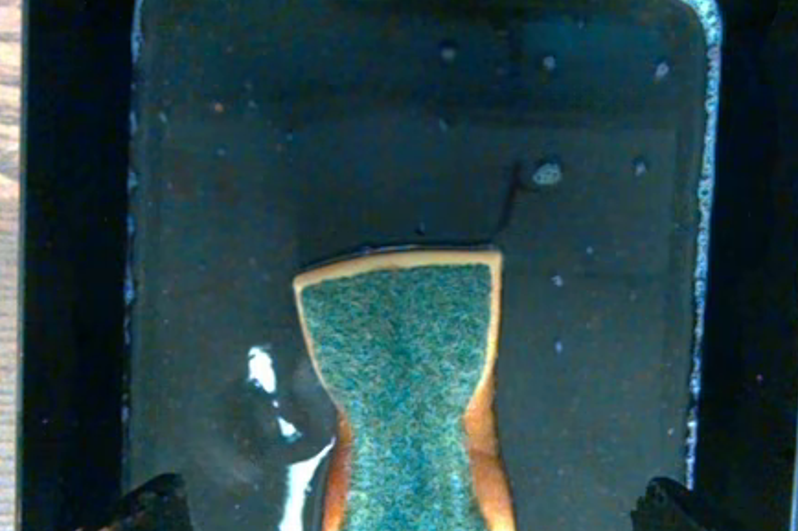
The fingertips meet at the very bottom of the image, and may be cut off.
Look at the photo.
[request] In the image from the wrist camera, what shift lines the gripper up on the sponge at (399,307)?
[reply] Left by 0.3 cm, up by 0.5 cm.
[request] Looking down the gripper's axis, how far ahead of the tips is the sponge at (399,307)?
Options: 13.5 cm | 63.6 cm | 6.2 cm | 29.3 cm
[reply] 6.2 cm
